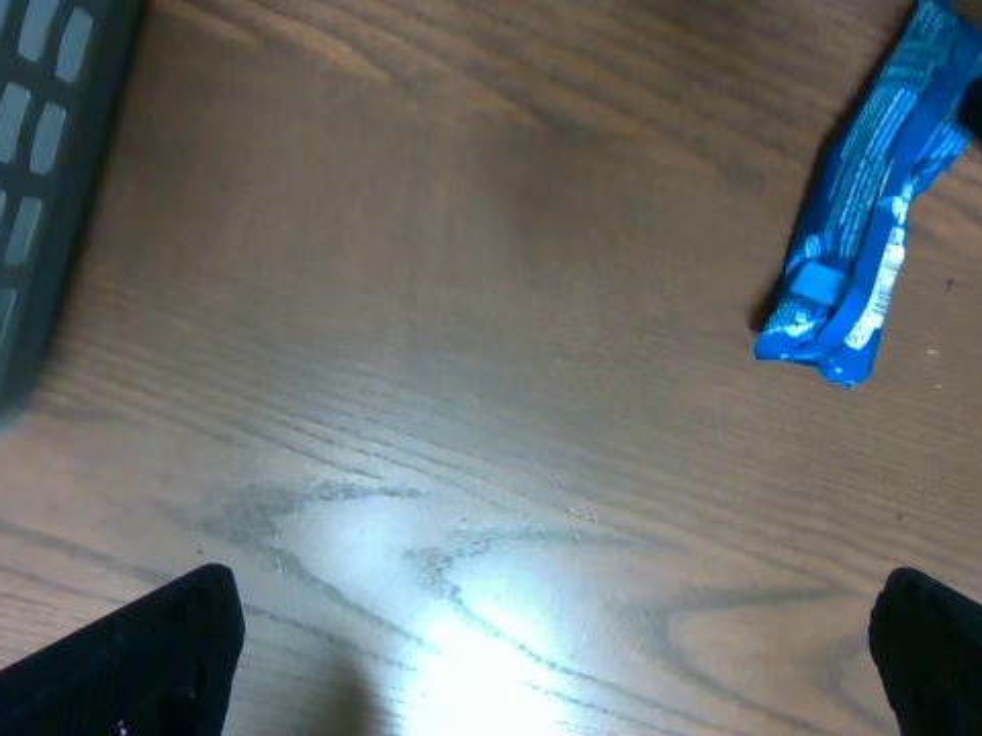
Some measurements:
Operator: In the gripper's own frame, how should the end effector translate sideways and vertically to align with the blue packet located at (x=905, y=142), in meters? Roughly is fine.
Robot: Right by 0.16m and up by 0.03m.
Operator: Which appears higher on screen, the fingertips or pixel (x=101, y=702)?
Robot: The fingertips.
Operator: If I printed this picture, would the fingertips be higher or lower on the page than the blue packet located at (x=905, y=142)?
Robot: Lower.
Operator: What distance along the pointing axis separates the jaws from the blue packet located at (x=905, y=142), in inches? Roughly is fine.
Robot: 9in.
